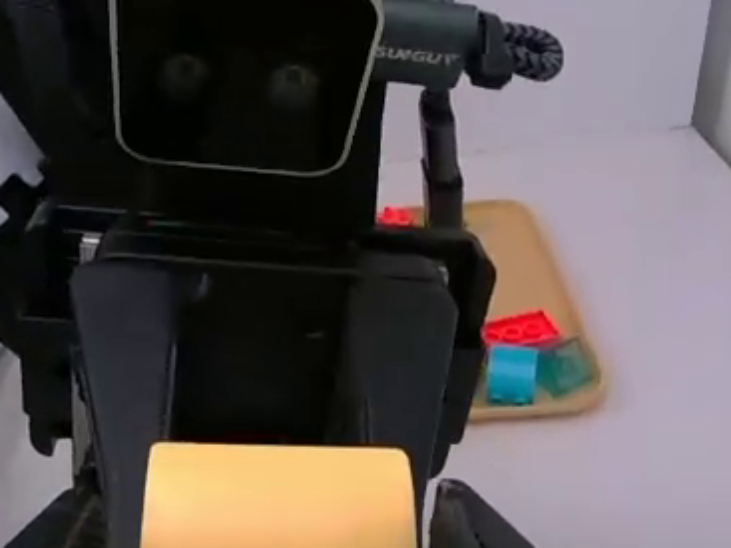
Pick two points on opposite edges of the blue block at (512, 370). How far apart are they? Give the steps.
Real size ≈ 4.1 cm
Opposite edges: (512, 345), (512, 405)
Size in pixels = 405 - 345 = 60 px
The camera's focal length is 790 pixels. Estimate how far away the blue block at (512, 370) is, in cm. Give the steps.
Depth = focal length × real size / size in pixels = 790 × 4.1 / 60 = 54.0 cm
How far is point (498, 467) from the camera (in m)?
0.506
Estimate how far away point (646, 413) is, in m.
0.524
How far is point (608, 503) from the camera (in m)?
0.472
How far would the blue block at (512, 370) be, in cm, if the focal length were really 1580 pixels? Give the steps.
Depth = focal length × real size / size in pixels = 1580 × 4.1 / 60 = 108.0 cm
